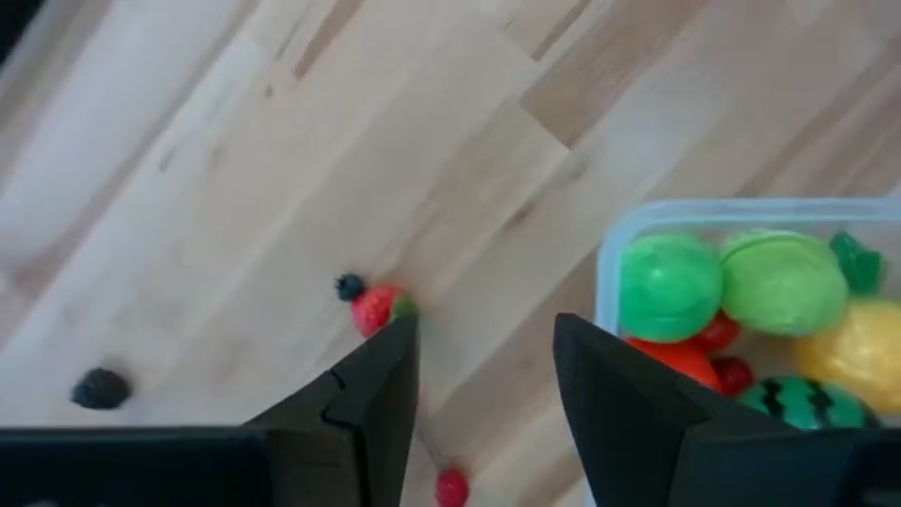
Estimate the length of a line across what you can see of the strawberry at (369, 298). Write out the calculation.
Real size ~ 2.7 cm
Opposite edges: (351, 309), (395, 285)
Apparent size = sqrt((395 - 351)**2 + (309 - 285)**2) = 50 px
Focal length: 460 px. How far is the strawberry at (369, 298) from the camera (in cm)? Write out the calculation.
Distance = focal length * real size / apparent size = 460 * 2.7 / 50 = 24.8 cm
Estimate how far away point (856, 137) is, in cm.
23.0
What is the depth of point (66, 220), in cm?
28.0
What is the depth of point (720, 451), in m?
0.052
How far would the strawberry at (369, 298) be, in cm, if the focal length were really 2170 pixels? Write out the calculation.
Distance = focal length * real size / apparent size = 2170 * 2.7 / 50 = 117.2 cm
